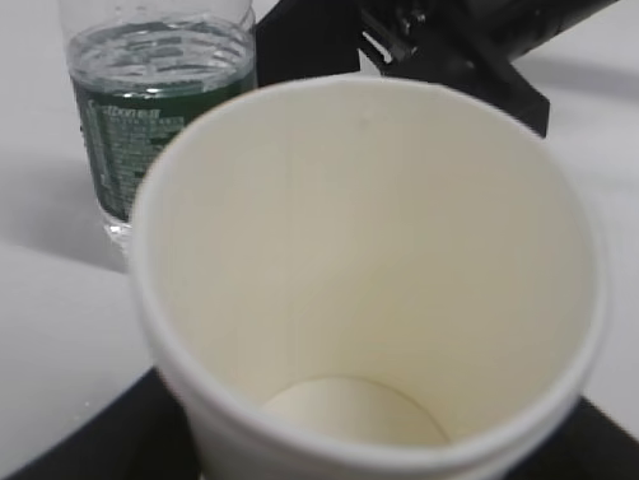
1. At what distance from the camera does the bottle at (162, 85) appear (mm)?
Around 190 millimetres.
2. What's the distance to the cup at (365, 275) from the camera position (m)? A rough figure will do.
Somewhere near 0.13 metres.
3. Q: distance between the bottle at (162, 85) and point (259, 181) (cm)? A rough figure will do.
They're about 10 centimetres apart.
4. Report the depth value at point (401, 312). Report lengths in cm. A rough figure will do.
Somewhere near 14 centimetres.
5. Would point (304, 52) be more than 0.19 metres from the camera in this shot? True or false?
true
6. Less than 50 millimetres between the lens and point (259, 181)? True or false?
false
